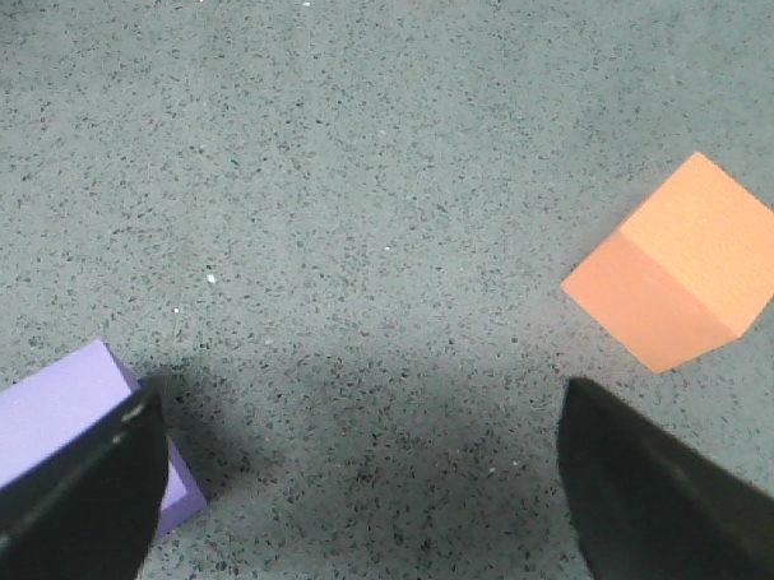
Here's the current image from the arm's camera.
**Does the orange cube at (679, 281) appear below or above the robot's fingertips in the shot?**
Above

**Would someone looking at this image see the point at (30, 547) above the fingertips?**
No

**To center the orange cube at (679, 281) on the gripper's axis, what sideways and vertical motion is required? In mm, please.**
Right 119 mm, down 23 mm

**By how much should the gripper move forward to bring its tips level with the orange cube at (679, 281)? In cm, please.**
13.0 cm

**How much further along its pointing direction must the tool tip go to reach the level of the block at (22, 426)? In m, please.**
0.067 m

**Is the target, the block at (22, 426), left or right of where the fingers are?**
Left

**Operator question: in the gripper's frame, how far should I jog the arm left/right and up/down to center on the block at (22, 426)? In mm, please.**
Left 109 mm, down 47 mm

